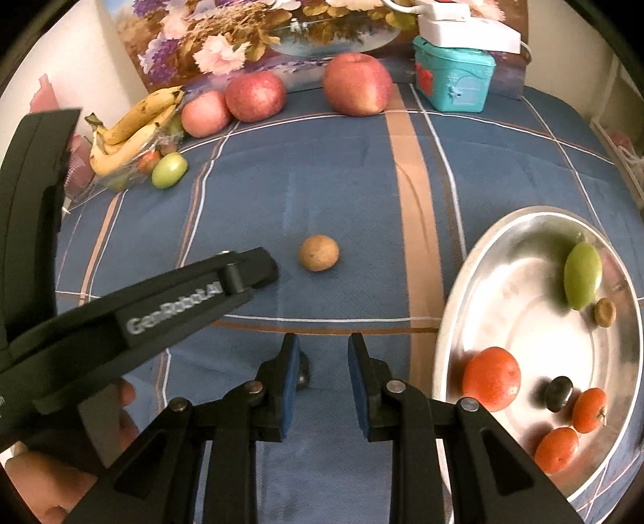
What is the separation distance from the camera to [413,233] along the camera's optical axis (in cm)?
16.4

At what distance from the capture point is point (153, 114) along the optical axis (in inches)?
8.89

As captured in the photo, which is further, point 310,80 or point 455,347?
point 310,80

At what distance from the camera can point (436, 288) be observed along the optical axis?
15.1cm

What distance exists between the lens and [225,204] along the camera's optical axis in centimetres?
21.5

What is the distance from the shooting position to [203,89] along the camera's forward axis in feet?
0.863

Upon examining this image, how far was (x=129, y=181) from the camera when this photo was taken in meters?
0.279

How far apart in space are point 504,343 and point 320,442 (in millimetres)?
139

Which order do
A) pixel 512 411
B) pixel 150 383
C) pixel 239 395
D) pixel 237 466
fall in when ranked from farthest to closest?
pixel 150 383 → pixel 512 411 → pixel 239 395 → pixel 237 466

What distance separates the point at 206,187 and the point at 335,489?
0.956 feet

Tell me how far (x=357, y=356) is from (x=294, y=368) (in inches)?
1.06

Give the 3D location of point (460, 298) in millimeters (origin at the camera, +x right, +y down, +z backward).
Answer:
(75, 12, -118)

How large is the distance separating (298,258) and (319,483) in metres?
0.162

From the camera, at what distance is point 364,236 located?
0.172 metres

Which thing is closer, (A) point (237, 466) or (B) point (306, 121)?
(A) point (237, 466)

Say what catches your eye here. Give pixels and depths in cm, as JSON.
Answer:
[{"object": "tan fruit", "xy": [319, 253], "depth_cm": 15.8}]

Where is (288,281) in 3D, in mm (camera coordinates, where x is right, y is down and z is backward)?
(-23, 4, -176)

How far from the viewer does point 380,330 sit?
0.151 meters
